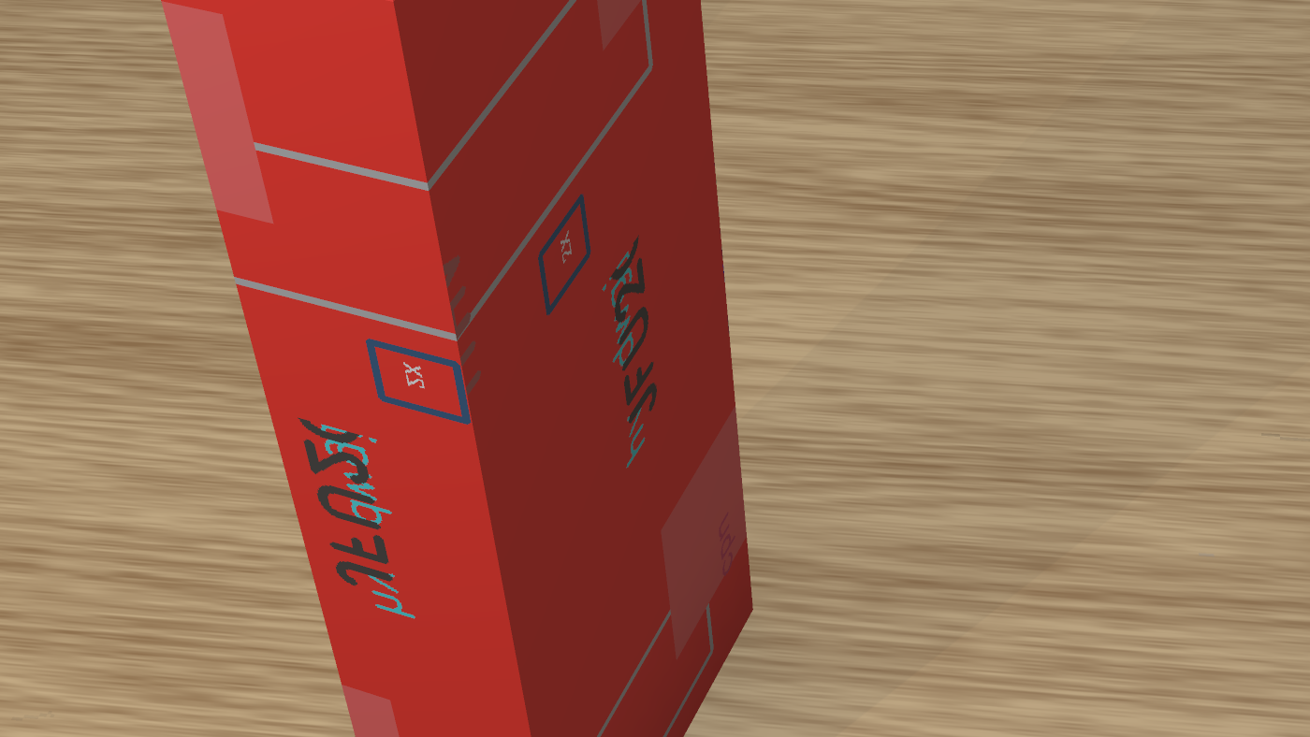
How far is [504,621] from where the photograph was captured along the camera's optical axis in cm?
39.2

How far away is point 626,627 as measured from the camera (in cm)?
44.0

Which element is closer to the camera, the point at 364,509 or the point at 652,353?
the point at 364,509

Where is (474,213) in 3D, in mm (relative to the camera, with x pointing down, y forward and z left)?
(-21, 346, 25)

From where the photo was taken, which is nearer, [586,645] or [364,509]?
[364,509]

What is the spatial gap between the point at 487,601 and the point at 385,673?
3.6 cm

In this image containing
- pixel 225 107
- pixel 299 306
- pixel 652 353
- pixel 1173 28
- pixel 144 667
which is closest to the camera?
pixel 225 107

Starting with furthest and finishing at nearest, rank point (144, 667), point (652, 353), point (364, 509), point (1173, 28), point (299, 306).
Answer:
point (1173, 28), point (144, 667), point (652, 353), point (364, 509), point (299, 306)

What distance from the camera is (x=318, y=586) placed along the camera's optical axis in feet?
1.339

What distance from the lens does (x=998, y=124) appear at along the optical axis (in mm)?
610

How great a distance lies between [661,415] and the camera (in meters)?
0.431

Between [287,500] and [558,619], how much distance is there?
0.471 ft

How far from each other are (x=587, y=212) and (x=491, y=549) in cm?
5.2

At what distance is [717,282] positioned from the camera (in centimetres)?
44.1

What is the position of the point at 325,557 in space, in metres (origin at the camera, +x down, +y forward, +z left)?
(0.030, 0.401, 0.052)

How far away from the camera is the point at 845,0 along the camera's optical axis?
0.652m

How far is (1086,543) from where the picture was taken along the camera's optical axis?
0.511 meters

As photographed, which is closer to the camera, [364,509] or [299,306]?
[299,306]

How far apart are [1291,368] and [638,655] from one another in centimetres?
17.5

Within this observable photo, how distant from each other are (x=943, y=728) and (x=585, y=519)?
0.106 metres

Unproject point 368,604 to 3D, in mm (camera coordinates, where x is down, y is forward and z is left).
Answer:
(38, 405, 46)

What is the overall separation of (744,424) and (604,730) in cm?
11.7

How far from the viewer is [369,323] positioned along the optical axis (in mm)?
356
